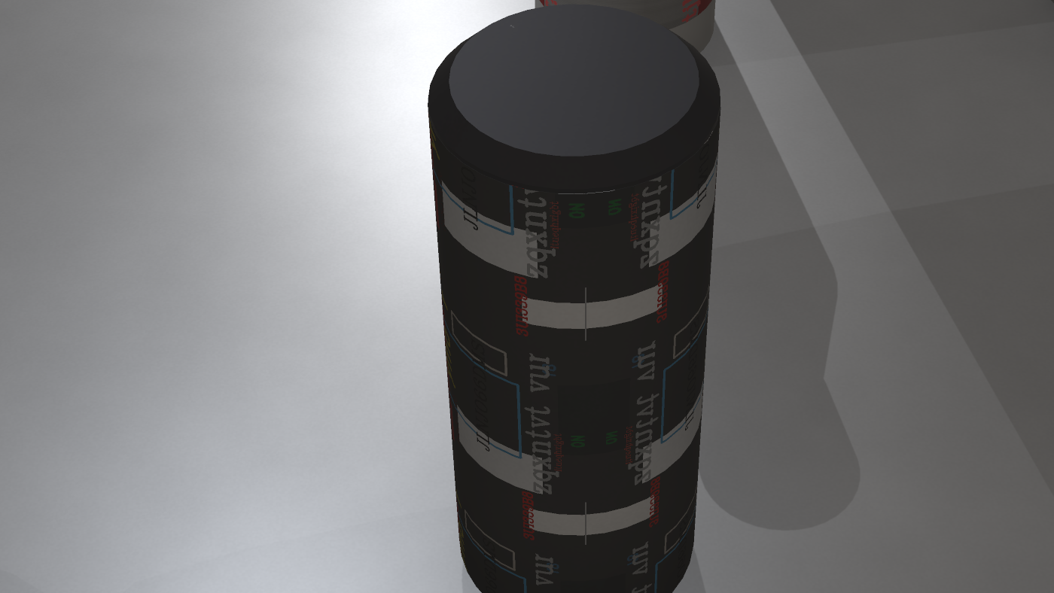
(1) Would the can at pixel (575, 295) be more than 81 cm from the camera in this shot?
A) No
B) Yes
Solution: A
(2) How far does the can at pixel (575, 295) sit from the spot at pixel (854, 128)?
A) 40.0 cm
B) 22.1 cm
C) 130.9 cm
D) 72.4 cm
Solution: B
(3) Which of the two, the spot at pixel (452, 399) or the spot at pixel (534, 203), is further from the camera?
A) the spot at pixel (452, 399)
B) the spot at pixel (534, 203)
Solution: A
(4) Tell me how far into the scene the spot at pixel (854, 128) sits, measured from the camera.
A) 78.6 cm
B) 54.3 cm
C) 113.8 cm
D) 164.8 cm
Solution: B
(5) The spot at pixel (1, 162) or the spot at pixel (516, 51): which one is nearer the camera?
A) the spot at pixel (1, 162)
B) the spot at pixel (516, 51)
Solution: B
(6) Does the spot at pixel (872, 363) sit beyond the 30 cm mark from the camera?
A) Yes
B) No
Solution: A
